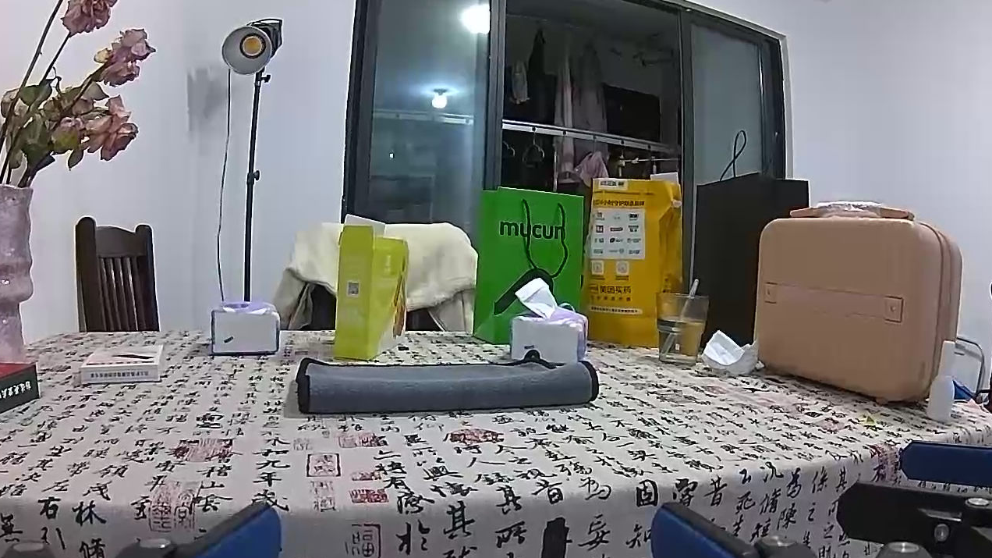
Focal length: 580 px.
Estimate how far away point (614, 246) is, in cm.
103.6
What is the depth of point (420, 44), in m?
2.346
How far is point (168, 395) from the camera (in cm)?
54.6
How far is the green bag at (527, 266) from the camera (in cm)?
103.7
